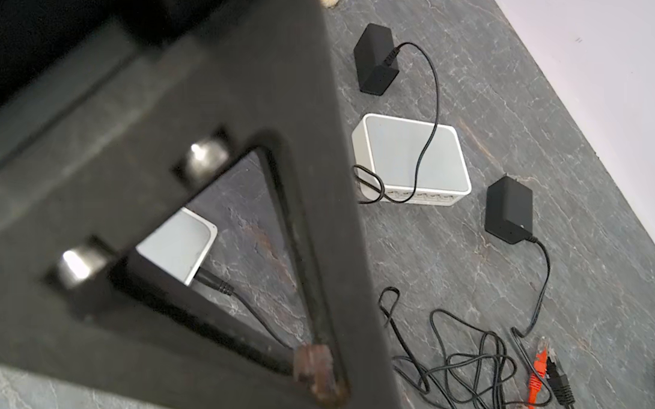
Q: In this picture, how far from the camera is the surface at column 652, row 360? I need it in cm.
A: 41.9cm
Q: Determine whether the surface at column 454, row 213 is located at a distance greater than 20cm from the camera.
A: Yes
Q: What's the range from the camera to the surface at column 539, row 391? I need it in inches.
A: 13.5in
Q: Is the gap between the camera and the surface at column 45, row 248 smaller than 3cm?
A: No
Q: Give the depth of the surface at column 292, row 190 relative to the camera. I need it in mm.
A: 60mm
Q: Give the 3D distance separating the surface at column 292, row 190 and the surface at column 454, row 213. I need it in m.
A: 0.354m
